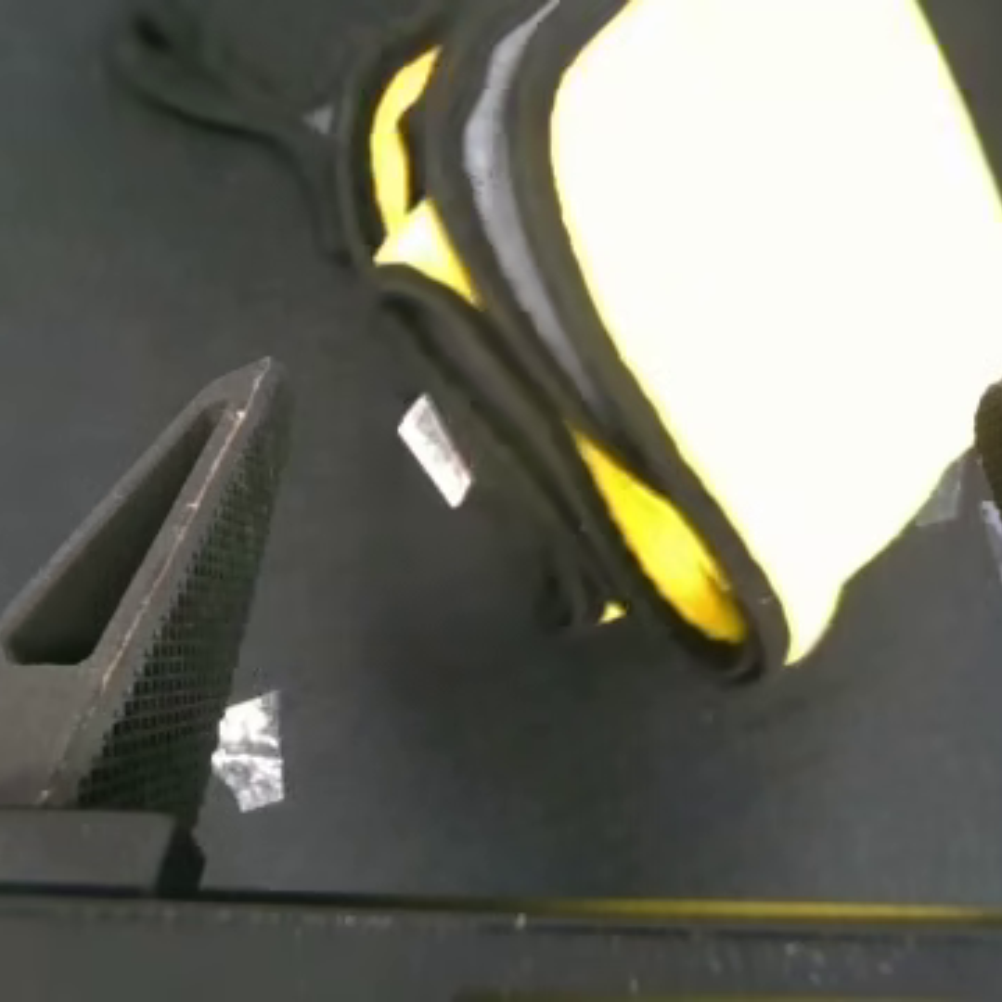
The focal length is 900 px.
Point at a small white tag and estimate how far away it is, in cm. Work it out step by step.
Location: (421, 427)
Opposite edges: (410, 410), (466, 494)
Size in the image = sqrt((466 - 410)^2 + (494 - 410)^2) = 101 px
Real size ≈ 2.4 cm
Depth = focal length * real size / size in the image = 900 * 2.4 / 101 = 21.4 cm
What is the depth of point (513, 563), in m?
0.223
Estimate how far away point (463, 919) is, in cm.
5.4
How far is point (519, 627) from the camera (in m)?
0.224
